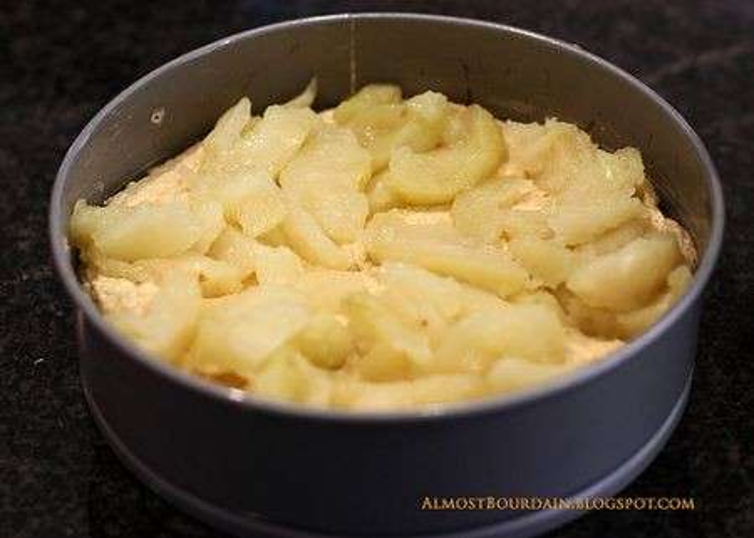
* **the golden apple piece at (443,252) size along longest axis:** 0.056 m
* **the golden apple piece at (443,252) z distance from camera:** 0.581 m
